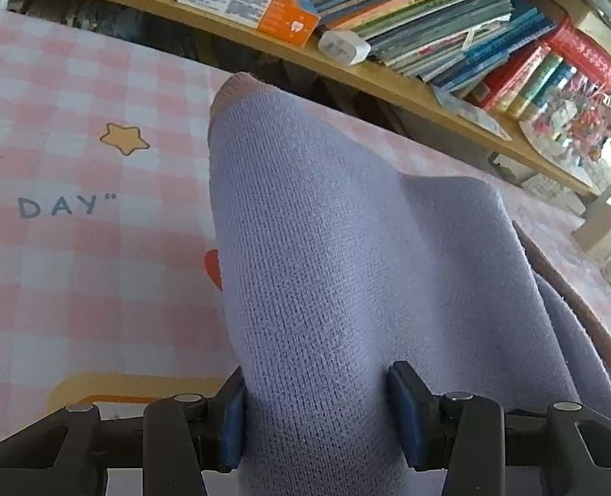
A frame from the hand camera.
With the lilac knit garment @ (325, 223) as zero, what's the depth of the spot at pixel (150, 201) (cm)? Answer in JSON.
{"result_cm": 14.4}

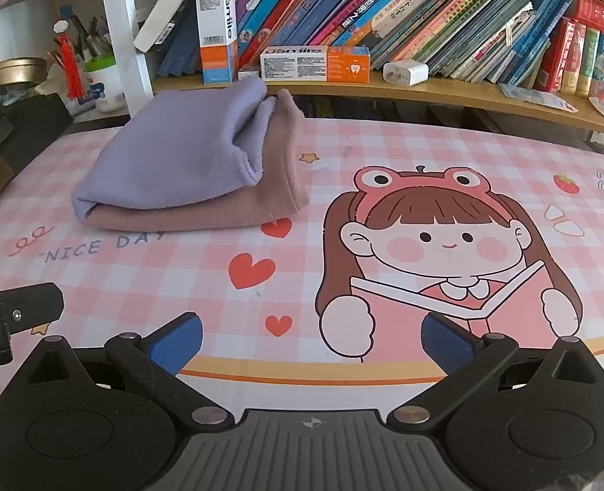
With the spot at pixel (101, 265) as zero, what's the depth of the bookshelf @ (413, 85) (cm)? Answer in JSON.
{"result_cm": 15.5}

